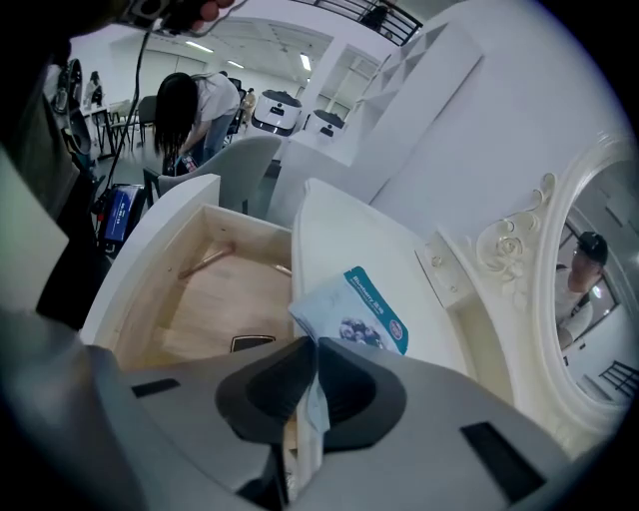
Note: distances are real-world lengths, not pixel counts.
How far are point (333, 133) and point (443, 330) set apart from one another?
2.18m

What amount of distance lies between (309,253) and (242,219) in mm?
162

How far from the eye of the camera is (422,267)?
0.31 metres

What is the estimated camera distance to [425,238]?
48.7 centimetres

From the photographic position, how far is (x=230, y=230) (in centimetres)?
26.3

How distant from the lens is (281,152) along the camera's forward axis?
5.456ft

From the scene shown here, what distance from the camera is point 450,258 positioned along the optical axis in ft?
0.82

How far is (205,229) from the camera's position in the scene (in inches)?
10.03

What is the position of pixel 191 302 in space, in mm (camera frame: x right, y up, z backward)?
(-199, -65, -196)

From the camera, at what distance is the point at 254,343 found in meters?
0.19

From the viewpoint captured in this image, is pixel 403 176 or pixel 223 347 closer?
pixel 223 347

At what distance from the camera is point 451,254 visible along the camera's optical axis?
24.8cm

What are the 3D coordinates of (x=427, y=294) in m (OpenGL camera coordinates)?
(0.219, -0.065, -0.255)

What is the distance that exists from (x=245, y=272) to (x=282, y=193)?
0.76 metres

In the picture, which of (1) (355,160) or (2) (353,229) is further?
(1) (355,160)

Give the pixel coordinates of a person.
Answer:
[195,105]

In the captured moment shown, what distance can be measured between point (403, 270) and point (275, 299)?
0.808 feet

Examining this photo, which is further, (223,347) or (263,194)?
(263,194)
